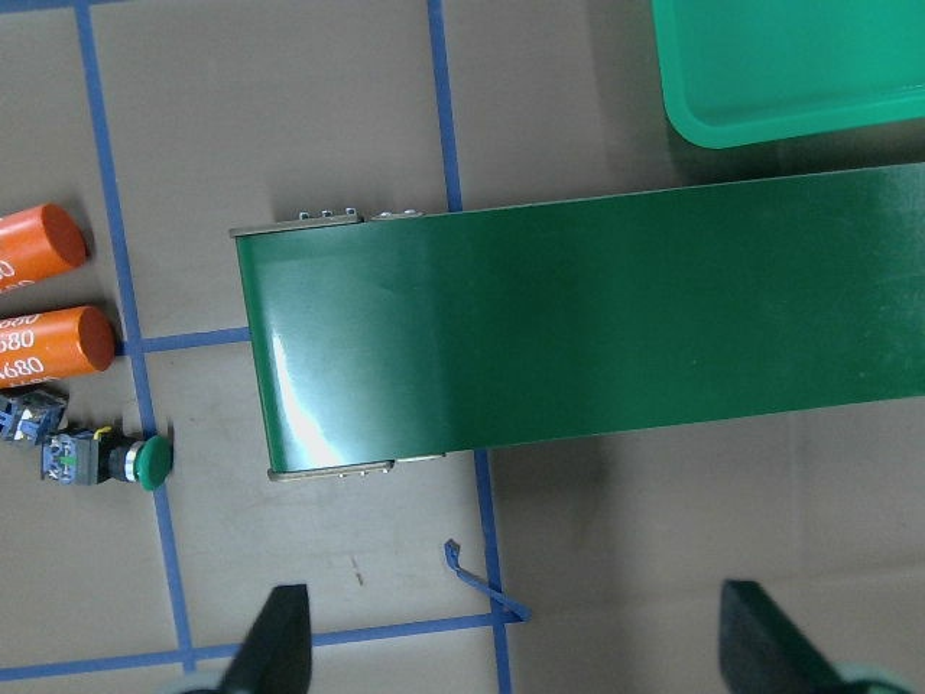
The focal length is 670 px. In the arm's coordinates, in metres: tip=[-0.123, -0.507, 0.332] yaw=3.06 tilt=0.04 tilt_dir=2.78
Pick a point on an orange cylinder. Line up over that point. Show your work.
Orange cylinder: at (65, 343)
Going straight down, the gripper lands at: (471, 393)
Offset right in the picture ≈ -0.264 m
Offset up in the picture ≈ 0.033 m
Picture right, in the arm's axes = (cos(yaw), sin(yaw)) = (cos(3.06), sin(3.06)) = (-0.997, 0.082)
Picture up, in the arm's axes = (-sin(yaw), cos(yaw)) = (-0.082, -0.997)
Move = offset right * picture right + offset up * picture up = -0.264 * (-0.997, 0.082) + 0.033 * (-0.082, -0.997) = (0.261, -0.055) m
New position = tip + move = (-0.123, -0.507) + (0.261, -0.055) = (0.138, -0.562) m
Length of the move = sqrt(0.261^2 + (-0.055)^2) = 0.267 m
Lined up before moving (within 0.02 m)? 0.267 >= 0.02, so no
